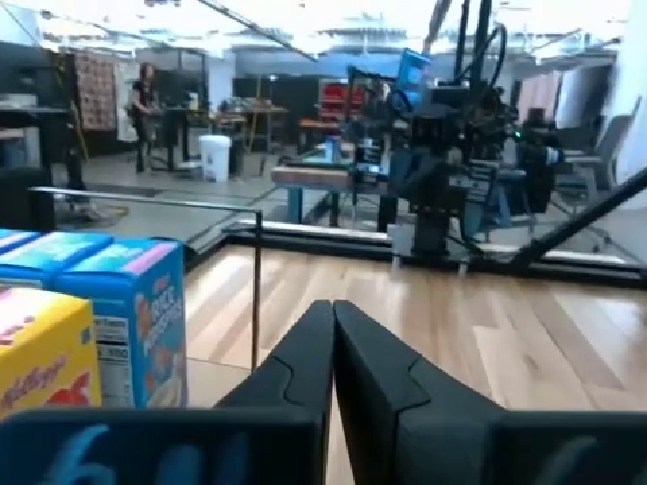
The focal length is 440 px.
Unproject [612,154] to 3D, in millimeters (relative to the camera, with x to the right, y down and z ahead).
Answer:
(2354, -720, 3688)

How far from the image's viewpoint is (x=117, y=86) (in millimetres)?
4753

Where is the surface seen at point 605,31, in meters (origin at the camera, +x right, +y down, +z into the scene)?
(2.460, -1.842, 3.949)

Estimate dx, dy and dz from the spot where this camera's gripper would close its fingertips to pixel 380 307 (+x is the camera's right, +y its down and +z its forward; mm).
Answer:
(73, 68, 482)

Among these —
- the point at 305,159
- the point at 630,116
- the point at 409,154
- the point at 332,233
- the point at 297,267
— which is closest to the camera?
the point at 409,154

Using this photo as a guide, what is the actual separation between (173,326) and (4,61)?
4.815 meters

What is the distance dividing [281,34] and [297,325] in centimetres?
502.4

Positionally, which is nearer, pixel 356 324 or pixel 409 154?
pixel 356 324

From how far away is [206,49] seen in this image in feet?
15.519

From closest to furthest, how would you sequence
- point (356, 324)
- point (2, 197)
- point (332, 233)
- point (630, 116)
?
point (356, 324), point (332, 233), point (2, 197), point (630, 116)

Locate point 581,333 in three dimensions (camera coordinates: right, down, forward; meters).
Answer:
(0.318, 0.113, 0.554)

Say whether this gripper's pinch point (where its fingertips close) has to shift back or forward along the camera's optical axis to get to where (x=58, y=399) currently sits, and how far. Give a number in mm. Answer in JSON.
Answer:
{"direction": "forward", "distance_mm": 67}

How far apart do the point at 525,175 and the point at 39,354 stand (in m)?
2.047

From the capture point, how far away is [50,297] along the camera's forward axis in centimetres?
18.5

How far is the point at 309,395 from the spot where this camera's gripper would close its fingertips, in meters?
0.049

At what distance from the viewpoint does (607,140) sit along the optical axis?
3.730 m

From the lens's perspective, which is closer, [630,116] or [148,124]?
[630,116]

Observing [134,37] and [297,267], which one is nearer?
[297,267]

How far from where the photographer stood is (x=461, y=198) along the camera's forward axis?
56.4 centimetres

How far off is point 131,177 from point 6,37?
1.769m

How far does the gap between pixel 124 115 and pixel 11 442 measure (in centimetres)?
544.0

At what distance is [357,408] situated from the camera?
3.19 inches

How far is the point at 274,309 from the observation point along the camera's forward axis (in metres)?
0.567

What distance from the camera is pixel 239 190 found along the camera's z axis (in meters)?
4.825

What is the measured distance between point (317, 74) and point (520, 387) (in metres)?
4.710

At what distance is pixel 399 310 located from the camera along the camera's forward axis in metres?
0.591

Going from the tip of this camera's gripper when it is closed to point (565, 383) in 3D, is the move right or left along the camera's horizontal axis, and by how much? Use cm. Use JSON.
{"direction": "right", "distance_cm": 23.8}
